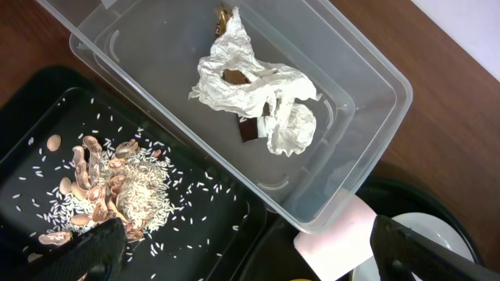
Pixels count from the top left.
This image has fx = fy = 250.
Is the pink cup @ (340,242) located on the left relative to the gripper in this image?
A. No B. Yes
A. No
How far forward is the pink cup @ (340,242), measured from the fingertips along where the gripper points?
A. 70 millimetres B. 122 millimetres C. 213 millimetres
B. 122 millimetres
